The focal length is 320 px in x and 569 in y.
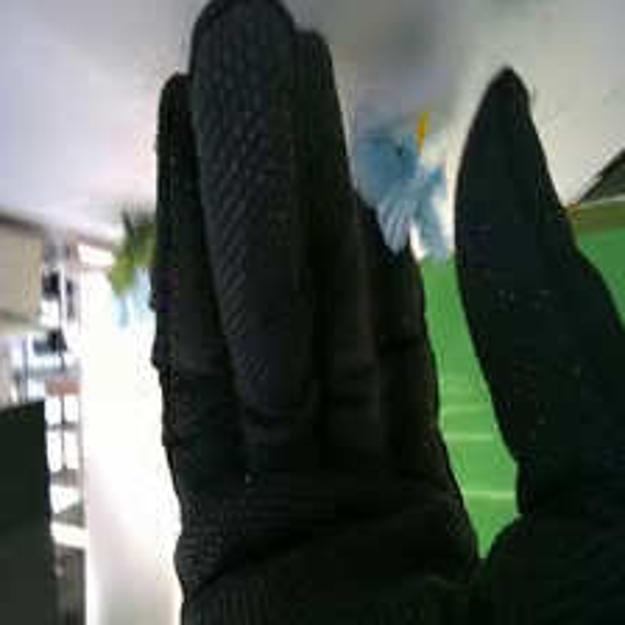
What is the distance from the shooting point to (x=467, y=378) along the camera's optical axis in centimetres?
113.3

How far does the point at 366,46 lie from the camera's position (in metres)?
0.094

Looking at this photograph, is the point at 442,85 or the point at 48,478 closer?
the point at 442,85

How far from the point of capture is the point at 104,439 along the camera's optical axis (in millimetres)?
3045

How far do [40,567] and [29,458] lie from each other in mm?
139

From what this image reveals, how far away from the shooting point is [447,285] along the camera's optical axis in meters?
1.162

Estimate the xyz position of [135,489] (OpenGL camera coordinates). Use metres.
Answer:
(-1.701, -0.950, -2.951)

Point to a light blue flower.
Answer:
(400, 182)

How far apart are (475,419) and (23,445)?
50.69 inches

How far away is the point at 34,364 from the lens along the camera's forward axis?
3899 mm

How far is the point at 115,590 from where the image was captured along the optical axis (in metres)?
2.972

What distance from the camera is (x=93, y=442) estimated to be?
3.075 metres

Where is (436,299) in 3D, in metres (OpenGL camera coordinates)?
(0.451, 0.022, -1.175)

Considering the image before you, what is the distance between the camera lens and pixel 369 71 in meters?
0.102

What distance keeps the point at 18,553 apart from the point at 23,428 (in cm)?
14.7

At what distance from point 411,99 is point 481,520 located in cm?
122.5

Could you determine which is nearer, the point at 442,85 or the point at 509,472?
the point at 442,85
